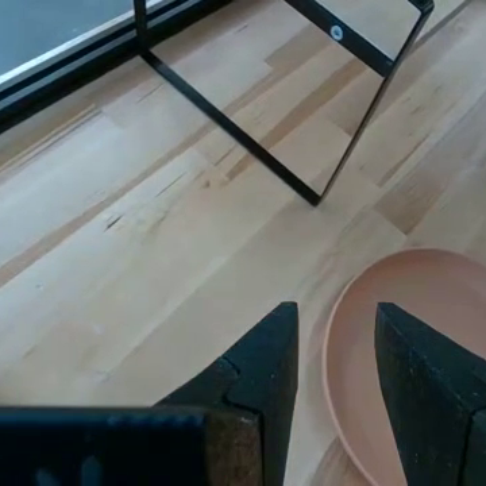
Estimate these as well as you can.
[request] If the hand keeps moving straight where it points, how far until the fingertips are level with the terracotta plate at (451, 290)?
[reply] 8.8 inches
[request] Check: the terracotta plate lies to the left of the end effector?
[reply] no
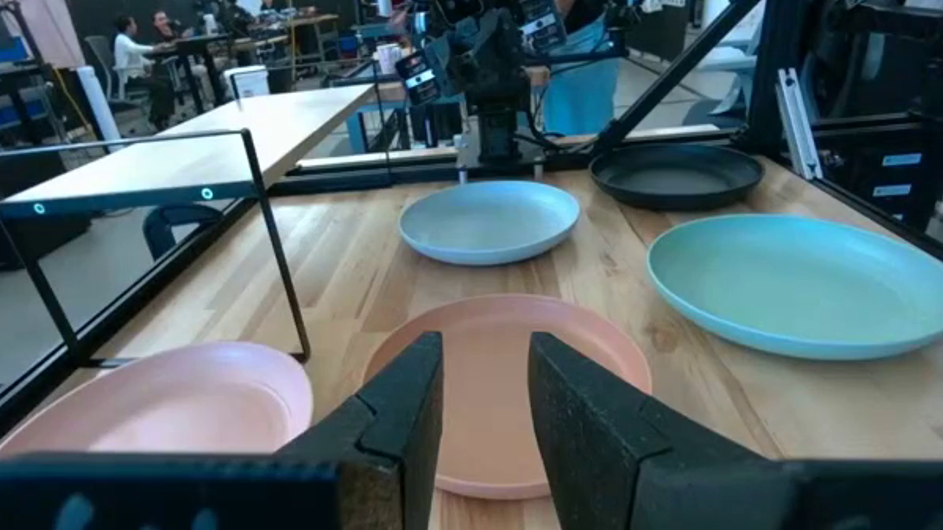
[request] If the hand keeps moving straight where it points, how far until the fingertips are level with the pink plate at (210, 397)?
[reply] 8.8 inches
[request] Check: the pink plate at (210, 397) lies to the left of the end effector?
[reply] yes
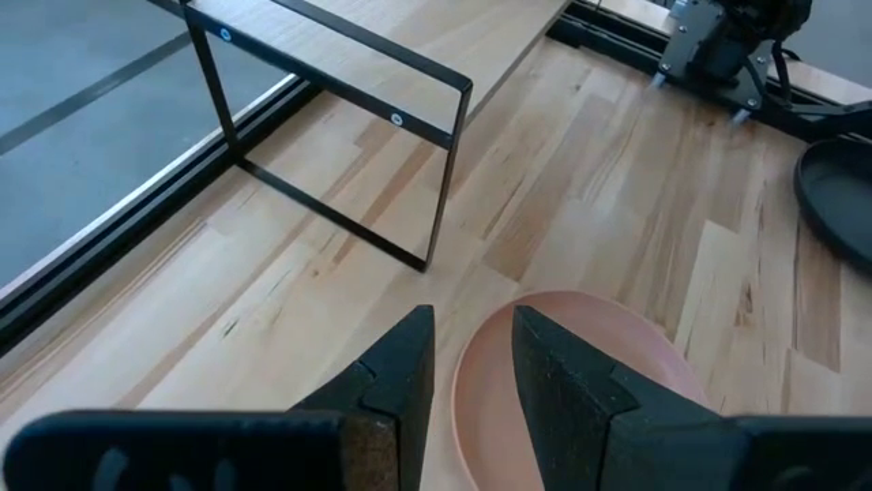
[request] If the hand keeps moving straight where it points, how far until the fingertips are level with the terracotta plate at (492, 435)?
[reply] 5.7 inches
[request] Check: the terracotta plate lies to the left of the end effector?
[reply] no
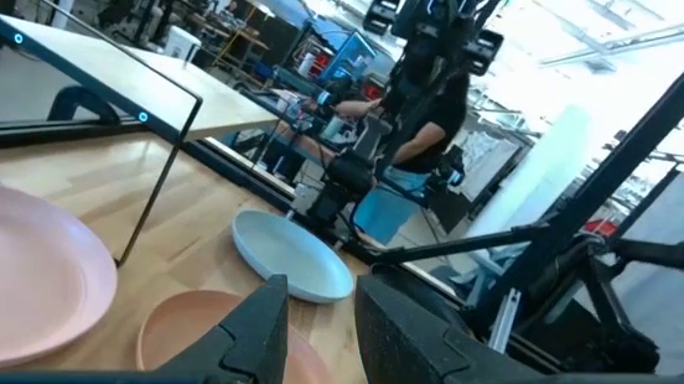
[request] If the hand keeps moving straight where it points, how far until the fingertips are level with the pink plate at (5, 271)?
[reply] 7.2 inches
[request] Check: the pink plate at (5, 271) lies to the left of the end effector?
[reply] yes
